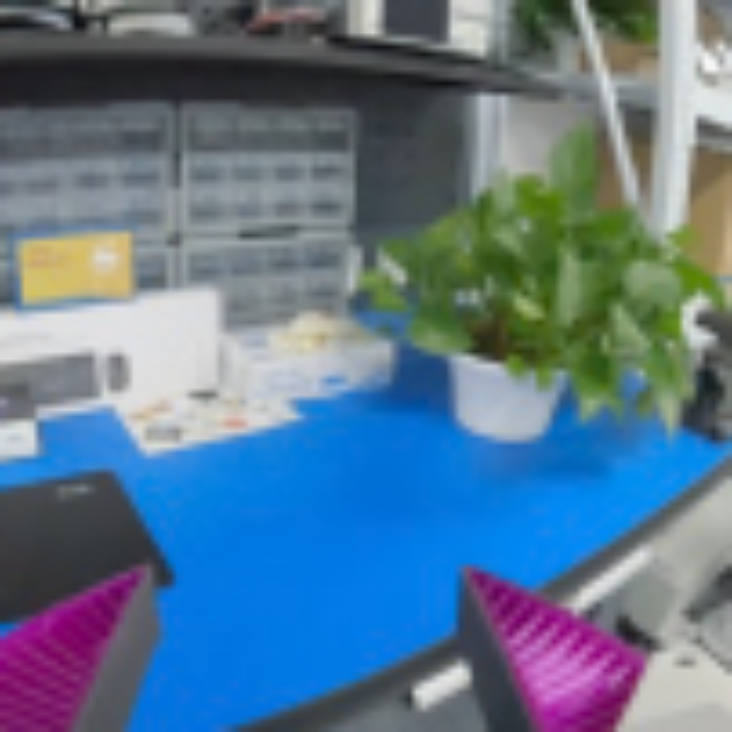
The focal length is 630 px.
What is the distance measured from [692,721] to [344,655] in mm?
410

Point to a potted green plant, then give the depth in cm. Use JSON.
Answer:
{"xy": [576, 286], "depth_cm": 61.7}

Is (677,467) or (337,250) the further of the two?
(337,250)

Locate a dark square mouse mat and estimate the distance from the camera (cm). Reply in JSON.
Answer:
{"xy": [10, 554], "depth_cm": 50.0}

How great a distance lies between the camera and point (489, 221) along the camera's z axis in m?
0.820

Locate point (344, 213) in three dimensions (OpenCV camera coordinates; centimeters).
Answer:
(-3.2, -23.8, 97.4)

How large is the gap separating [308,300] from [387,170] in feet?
1.148

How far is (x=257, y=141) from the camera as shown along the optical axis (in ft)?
2.769

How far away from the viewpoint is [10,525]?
53.7 cm

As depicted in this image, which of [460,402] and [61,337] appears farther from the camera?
[460,402]

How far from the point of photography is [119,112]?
2.358ft

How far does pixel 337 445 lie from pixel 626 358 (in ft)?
1.146

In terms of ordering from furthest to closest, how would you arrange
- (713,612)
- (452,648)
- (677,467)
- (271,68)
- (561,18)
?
(713,612) → (561,18) → (271,68) → (677,467) → (452,648)

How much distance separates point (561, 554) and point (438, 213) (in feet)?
2.837

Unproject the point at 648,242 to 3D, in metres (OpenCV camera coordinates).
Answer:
(0.371, -0.154, 0.757)

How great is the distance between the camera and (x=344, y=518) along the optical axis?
0.618 meters

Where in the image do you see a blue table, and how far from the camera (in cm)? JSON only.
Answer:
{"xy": [322, 525], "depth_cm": 60.4}

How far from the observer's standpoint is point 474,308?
0.776 metres

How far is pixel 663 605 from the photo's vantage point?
1420 mm

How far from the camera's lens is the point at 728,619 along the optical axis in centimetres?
144.6
